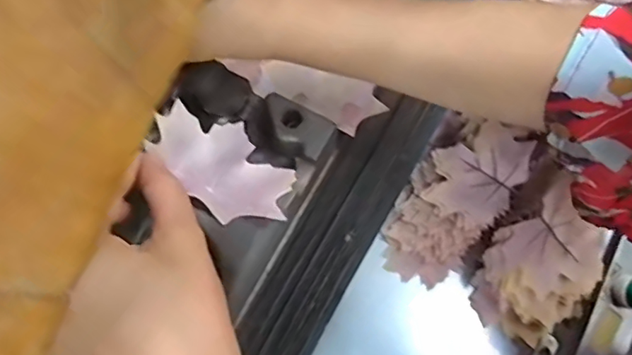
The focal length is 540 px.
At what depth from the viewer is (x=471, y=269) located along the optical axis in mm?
465

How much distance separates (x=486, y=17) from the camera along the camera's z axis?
0.290m

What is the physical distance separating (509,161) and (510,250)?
2.76 inches

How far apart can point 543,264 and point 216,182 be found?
0.271 m

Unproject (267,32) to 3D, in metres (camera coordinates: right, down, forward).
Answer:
(-0.025, -0.075, 0.277)

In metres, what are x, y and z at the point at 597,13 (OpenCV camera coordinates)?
(0.144, -0.084, 0.275)

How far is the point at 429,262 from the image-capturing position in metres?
0.452

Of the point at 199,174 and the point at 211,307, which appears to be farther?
the point at 199,174

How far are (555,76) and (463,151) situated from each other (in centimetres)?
17.0

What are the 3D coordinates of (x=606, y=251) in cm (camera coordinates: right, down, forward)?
(22.6, 5.7, 41.7)

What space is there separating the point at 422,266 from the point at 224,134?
8.85 inches

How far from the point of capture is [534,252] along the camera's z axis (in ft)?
1.355

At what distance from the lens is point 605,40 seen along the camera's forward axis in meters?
0.267

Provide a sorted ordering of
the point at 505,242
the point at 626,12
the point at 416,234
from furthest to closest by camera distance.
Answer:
1. the point at 416,234
2. the point at 505,242
3. the point at 626,12

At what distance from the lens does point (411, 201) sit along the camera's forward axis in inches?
18.17

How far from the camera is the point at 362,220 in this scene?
1.398ft

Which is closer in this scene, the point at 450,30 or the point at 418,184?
the point at 450,30

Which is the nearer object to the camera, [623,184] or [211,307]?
[211,307]

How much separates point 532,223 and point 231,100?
23.9 centimetres

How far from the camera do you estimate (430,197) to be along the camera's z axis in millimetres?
442

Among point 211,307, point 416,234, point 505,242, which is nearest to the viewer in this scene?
point 211,307

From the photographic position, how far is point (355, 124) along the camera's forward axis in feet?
1.272

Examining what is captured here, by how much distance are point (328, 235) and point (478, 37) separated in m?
0.192
